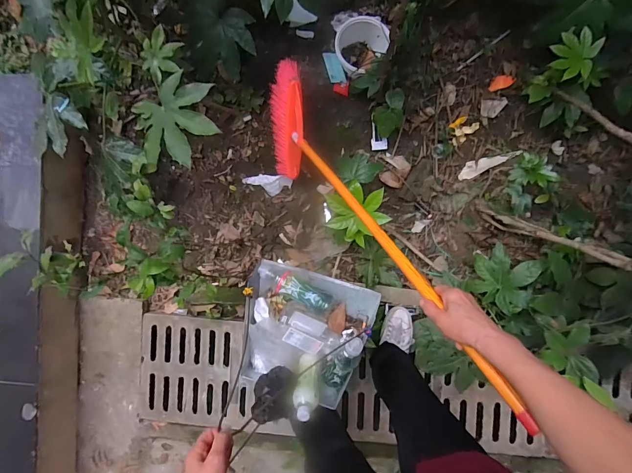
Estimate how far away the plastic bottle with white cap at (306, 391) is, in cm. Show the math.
Opposite edges: (305, 353), (305, 422)
Real size ≈ 17.7 cm
Apparent size = 422 - 353 = 69 px
Focal length ≈ 350 px
Distance from the camera = focal length · real size / apparent size = 350 · 17.7 / 69 = 89.8 cm
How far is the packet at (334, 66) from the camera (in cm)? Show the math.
Opposite edges: (330, 52), (339, 83)
Real size ≈ 10.2 cm
Apparent size = √((339 - 330)² + (83 - 52)²) = 32 px
Distance from the camera = focal length · real size / apparent size = 350 · 10.2 / 32 = 111.6 cm
